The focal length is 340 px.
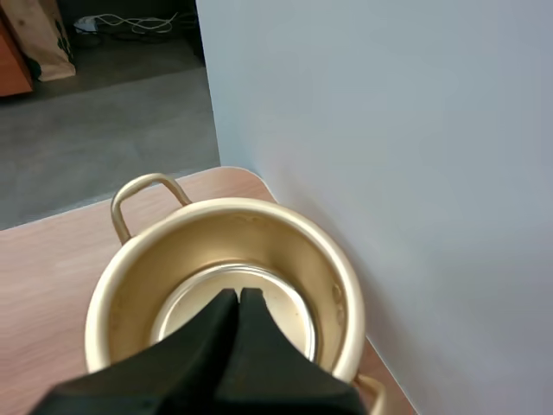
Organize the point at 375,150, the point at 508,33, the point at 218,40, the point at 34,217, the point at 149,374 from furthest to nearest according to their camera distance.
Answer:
1. the point at 34,217
2. the point at 218,40
3. the point at 375,150
4. the point at 508,33
5. the point at 149,374

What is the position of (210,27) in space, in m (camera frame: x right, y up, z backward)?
(-0.072, 0.194, -0.351)

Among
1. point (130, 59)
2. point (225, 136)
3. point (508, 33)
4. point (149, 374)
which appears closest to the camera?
point (149, 374)

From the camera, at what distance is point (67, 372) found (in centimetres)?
23.9

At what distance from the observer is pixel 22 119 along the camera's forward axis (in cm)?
159.2

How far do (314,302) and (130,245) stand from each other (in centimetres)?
13.6

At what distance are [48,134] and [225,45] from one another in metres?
1.58

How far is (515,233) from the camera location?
0.12 meters

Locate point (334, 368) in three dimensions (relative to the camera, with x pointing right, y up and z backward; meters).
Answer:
(0.030, -0.084, -0.178)

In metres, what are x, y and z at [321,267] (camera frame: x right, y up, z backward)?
(0.030, -0.039, -0.233)

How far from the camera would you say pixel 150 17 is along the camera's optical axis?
2444 millimetres

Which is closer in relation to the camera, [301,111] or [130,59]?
[301,111]

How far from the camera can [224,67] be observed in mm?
359

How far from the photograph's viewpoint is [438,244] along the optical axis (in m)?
0.16

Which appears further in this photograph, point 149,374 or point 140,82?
point 140,82

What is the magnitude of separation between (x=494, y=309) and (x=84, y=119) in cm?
186.8

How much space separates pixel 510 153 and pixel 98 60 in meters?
2.44

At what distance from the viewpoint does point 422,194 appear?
15.7cm

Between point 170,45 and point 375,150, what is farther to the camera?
point 170,45

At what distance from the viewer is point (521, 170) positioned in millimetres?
111

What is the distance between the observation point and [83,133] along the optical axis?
60.65 inches

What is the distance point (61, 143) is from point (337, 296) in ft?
5.46

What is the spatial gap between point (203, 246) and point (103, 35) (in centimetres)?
260.5
